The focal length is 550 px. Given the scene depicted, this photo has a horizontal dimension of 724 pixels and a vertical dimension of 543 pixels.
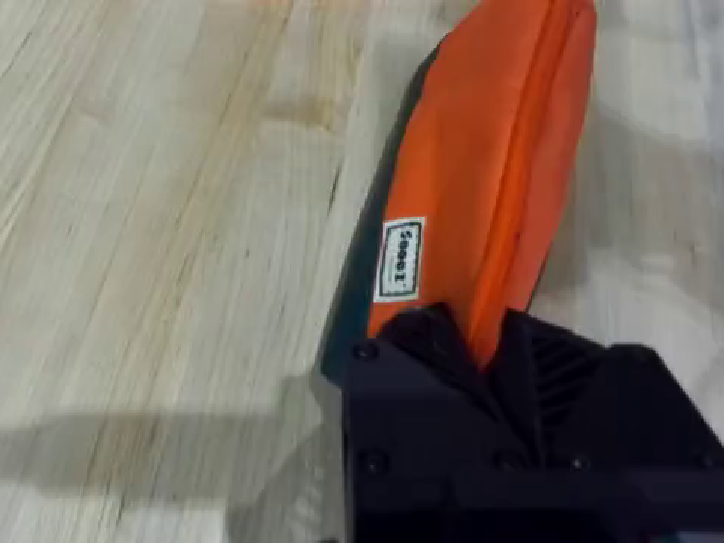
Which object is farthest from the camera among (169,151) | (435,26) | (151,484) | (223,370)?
(435,26)

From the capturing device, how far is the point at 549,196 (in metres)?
0.225

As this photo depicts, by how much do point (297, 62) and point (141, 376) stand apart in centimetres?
19.0

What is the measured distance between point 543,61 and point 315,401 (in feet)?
0.549

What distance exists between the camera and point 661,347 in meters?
0.298

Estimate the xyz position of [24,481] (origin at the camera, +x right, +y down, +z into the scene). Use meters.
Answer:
(-0.130, 0.081, 0.205)

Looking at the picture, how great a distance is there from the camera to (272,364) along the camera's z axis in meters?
0.245

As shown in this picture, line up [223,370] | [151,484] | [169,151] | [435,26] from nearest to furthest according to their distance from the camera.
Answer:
[151,484] < [223,370] < [169,151] < [435,26]

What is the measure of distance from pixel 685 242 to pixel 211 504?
29.3 cm

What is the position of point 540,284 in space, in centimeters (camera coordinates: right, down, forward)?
(9.4, 0.7, 29.4)

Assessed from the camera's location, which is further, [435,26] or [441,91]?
[435,26]

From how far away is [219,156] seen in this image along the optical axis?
27.6 centimetres

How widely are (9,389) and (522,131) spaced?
22.4 cm

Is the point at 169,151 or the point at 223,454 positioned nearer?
the point at 223,454

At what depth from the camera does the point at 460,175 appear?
0.208 metres

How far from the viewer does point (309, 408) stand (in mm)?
242

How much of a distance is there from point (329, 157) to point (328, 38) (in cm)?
8.1

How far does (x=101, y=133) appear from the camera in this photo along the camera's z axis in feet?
0.869

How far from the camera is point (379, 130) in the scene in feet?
1.001

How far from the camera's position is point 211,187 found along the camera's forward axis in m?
0.269

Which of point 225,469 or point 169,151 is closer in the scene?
point 225,469

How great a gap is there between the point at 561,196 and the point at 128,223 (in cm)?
19.3

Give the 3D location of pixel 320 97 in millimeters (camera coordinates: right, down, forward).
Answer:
(-23, -96, 304)
